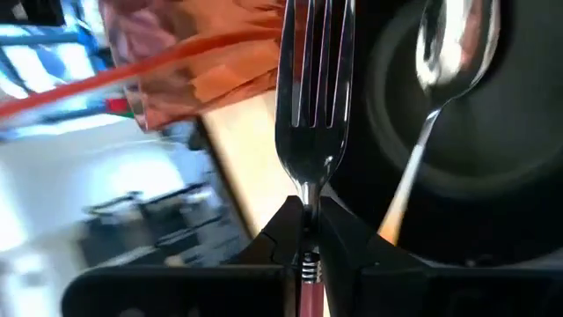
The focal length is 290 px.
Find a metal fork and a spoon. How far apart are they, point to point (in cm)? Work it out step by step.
Metal fork: at (310, 136), depth ~ 10.1 cm
Spoon: at (460, 22), depth ~ 14.6 cm
Offset across the image ~ 10.4 cm
Depth offset = 14.6 - 10.1 = 4.5 cm
Total distance = sqrt(offset across the image**2 + depth offset**2) = sqrt(10.4**2 + 4.5**2) = 11.3 cm
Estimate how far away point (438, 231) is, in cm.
19.8
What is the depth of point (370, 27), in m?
0.189
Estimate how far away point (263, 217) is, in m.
0.487
